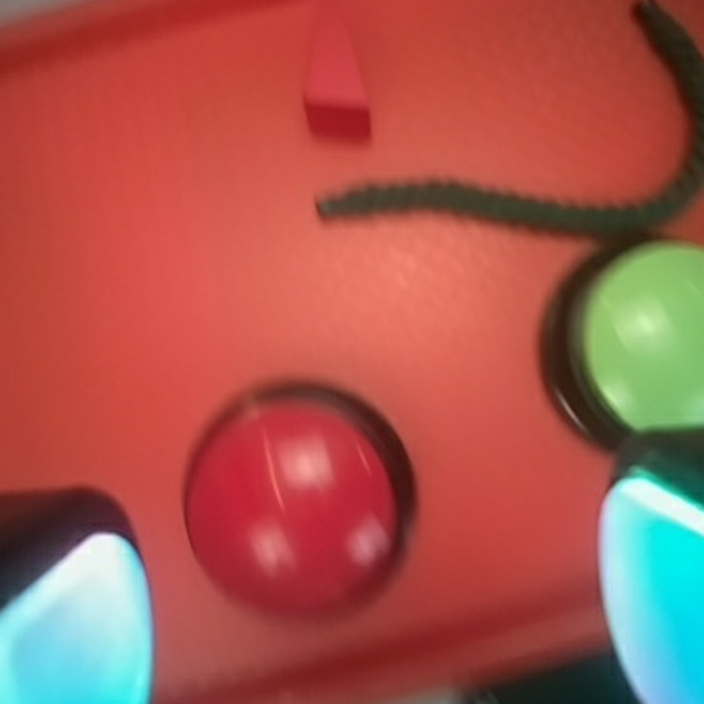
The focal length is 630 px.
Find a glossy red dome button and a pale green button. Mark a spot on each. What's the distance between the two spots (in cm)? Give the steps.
Glossy red dome button: at (300, 479), depth: about 21.3 cm
Pale green button: at (676, 332), depth: about 21.8 cm
Offset in the image plane: about 14.0 cm
Depth offset = 21.8 - 21.3 = 0.5 cm
Distance = sqrt(offset in the image plane^2 + depth offset^2) = sqrt(14.0^2 + 0.5^2) = 14.0 cm
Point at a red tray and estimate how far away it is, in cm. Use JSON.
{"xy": [117, 260], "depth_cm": 25.9}
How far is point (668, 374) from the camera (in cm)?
21.6
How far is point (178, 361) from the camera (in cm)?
25.2
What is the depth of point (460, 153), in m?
0.26
